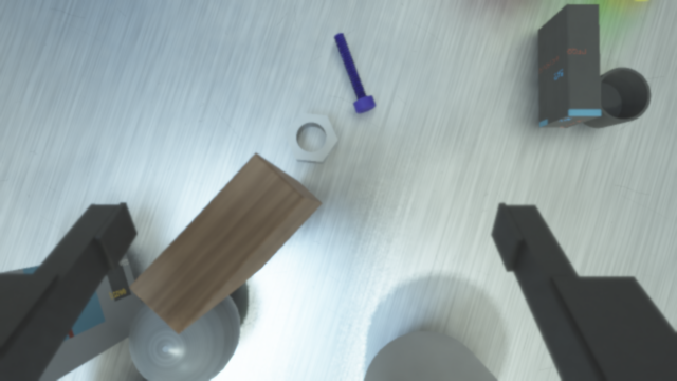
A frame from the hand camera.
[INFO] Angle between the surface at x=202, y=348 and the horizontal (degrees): 36°
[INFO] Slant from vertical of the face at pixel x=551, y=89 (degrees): 0°
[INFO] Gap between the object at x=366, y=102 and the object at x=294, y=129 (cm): 2 centimetres
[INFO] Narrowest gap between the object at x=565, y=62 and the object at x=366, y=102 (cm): 12 centimetres
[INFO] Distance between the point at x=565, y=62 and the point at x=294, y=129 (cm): 18 centimetres
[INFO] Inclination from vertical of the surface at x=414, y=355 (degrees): 0°
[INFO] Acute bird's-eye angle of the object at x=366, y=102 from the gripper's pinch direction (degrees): 70°
